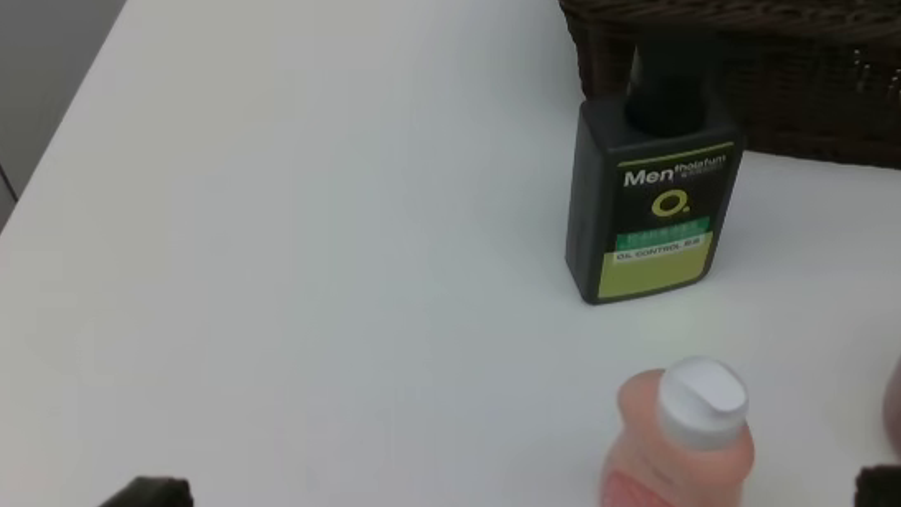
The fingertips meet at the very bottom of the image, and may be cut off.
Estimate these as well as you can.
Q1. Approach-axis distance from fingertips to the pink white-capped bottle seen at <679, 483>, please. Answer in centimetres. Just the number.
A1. 21.5

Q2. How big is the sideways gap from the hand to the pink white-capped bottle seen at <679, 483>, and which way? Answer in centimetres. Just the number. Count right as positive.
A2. +6.8

